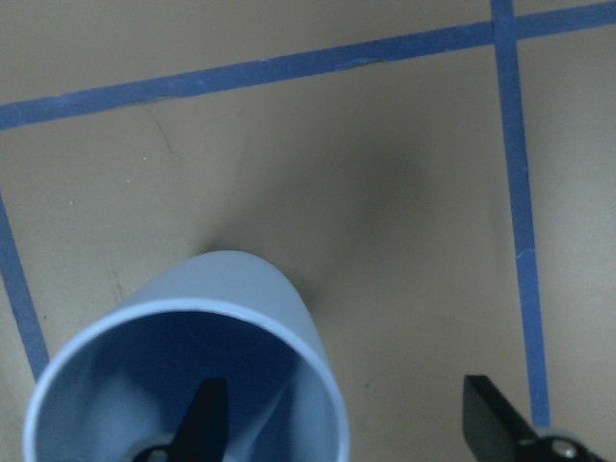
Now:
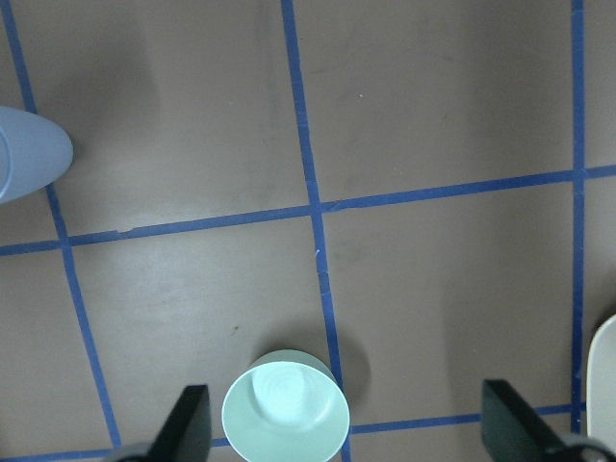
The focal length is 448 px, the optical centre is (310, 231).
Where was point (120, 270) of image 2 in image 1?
out of view
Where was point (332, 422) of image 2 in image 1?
out of view
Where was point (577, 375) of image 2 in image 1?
out of view
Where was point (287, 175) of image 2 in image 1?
out of view
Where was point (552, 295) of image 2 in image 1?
out of view
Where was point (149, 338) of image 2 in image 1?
out of view
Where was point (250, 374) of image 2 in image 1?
out of view
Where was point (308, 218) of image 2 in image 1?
out of view
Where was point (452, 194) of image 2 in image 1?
out of view
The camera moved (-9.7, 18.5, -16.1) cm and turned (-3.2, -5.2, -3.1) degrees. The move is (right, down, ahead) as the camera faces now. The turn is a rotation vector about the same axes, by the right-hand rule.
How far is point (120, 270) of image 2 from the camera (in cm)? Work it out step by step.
In image 1: out of view, so can't triangulate
Depth ~ 43.5 cm
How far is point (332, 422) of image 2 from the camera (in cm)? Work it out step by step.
In image 1: out of view, so can't triangulate
Depth ~ 44.2 cm
